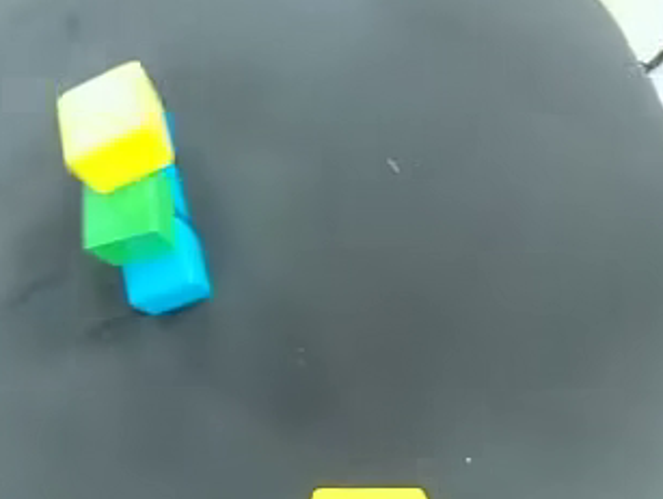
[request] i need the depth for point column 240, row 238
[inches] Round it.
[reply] Around 8 in
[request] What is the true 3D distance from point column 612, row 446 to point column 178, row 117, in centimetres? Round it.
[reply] Around 30 cm
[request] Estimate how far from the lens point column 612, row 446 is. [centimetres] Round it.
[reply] Around 20 cm
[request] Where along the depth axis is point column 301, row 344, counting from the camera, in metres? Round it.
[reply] Around 0.20 m
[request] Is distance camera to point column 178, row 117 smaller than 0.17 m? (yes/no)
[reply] No
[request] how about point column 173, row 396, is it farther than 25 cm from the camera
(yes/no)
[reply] No
